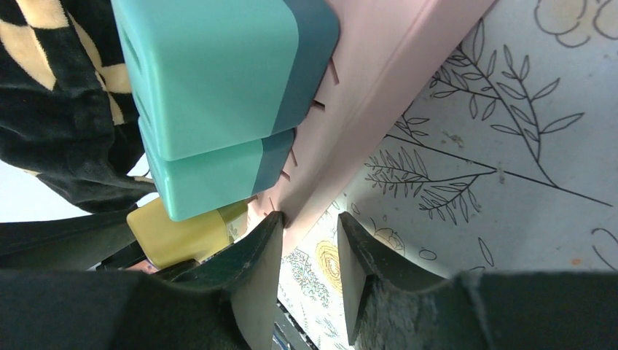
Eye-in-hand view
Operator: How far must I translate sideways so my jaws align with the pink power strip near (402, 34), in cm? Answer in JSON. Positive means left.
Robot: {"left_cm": -2.0}
